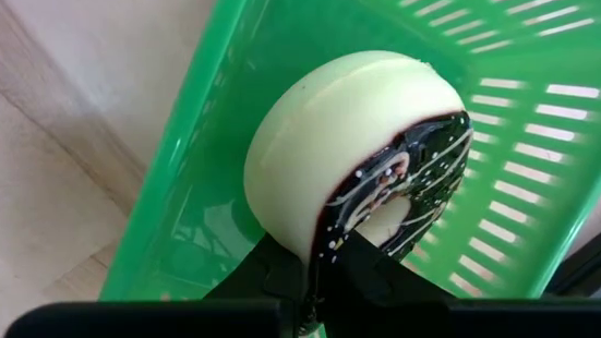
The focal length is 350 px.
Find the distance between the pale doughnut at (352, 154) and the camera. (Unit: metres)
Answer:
0.073 m
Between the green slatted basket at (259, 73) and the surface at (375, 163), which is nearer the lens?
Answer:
the surface at (375, 163)
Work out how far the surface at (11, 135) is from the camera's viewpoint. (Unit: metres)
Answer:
0.105 m
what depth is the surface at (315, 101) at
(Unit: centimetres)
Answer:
8.0 cm
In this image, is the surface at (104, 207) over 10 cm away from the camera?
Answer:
yes
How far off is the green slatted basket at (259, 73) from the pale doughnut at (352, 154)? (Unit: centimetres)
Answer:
6.4 cm
